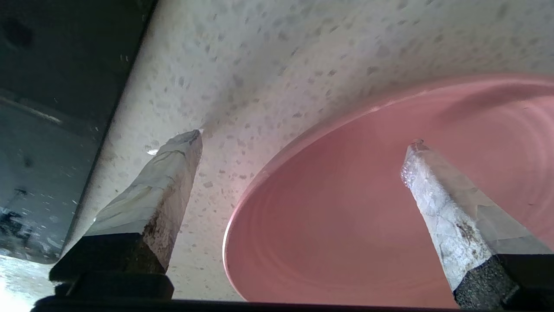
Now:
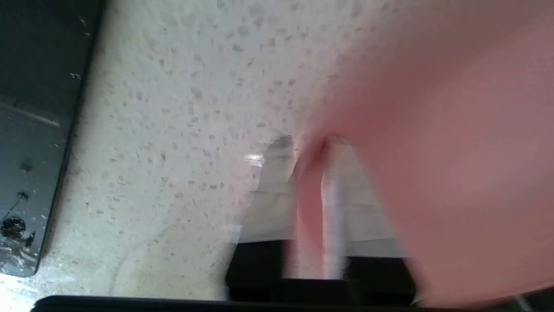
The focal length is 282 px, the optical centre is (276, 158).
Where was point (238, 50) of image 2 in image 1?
[284, 38]
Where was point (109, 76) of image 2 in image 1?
[154, 61]
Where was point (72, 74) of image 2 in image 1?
[121, 56]
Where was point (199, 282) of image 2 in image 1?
[219, 275]
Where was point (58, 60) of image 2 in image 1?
[107, 43]
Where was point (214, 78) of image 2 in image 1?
[257, 66]
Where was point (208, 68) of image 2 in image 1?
[252, 56]
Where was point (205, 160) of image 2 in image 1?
[239, 150]
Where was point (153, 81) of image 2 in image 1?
[197, 67]
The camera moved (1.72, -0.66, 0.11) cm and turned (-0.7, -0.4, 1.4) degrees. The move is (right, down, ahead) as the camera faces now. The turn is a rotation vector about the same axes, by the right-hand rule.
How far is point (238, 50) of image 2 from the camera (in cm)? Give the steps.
In image 1: (284, 38)
Lens distortion: small
Corrected for the turn = (284, 38) rotated by (0.7, 0.4, -1.4) degrees = (283, 34)
Shift in x = 283 - 238 = 45 px
Pixels from centre = 283 - 276 = 7 px
Depth = (focal length * move right - pixels from centre * move ahead) / shift = (282 * 1.72 - 7 * 0.11) / 45 = (485.04 - 0.77) / 45 = 484.27 / 45 = 10.8 cm
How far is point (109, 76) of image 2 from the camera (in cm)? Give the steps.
In image 1: (154, 61)
Lens distortion: small
Corrected for the turn = (154, 61) rotated by (0.7, 0.4, -1.4) degrees = (153, 60)
Shift in x = 153 - 109 = 44 px
Pixels from centre = 153 - 276 = -123 px
Depth = (focal length * move right - pixels from centre * move ahead) / shift = (282 * 1.72 - (-123) * 0.11) / 44 = (485.04 - (-13.53)) / 44 = 498.57 / 44 = 11.3 cm
